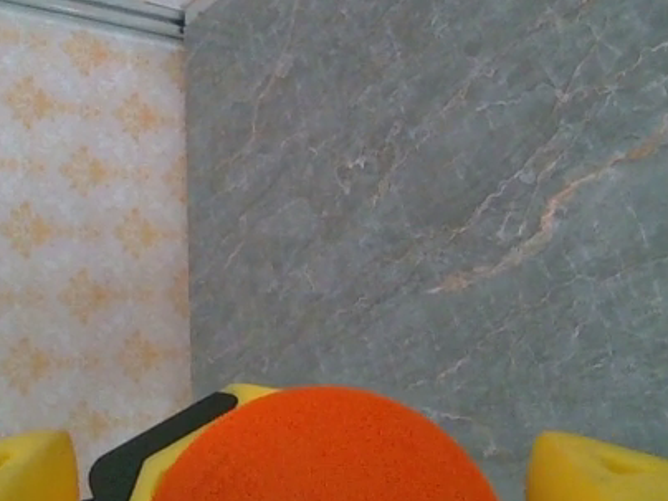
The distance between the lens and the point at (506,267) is 38.4 cm.
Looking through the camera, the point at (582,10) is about 34.5 cm away.
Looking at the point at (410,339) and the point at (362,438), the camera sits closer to the point at (362,438).
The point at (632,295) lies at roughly 32.6 cm from the camera.
